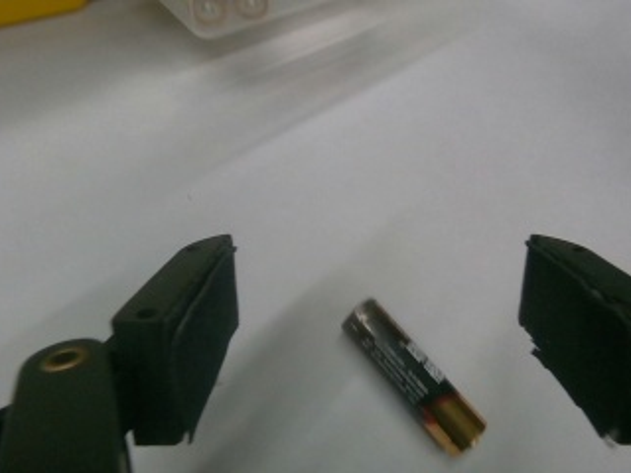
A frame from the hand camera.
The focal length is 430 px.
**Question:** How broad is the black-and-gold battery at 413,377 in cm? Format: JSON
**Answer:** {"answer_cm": 1.3}

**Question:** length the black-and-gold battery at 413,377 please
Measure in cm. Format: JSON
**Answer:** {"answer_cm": 4.9}

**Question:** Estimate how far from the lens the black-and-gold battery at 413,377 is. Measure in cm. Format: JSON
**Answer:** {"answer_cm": 12.2}

